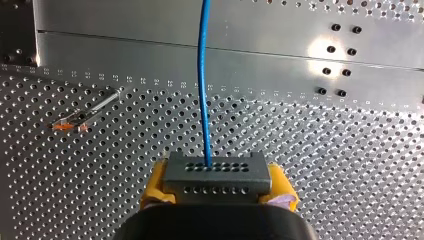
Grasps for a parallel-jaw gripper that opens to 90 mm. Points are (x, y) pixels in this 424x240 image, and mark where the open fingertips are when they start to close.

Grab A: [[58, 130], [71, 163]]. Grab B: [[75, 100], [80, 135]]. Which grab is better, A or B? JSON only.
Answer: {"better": "B", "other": "misses"}

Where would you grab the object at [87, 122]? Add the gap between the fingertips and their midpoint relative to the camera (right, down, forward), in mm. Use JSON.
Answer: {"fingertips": [[44, 119], [112, 117]], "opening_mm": 73, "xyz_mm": [-144, -11, 324]}

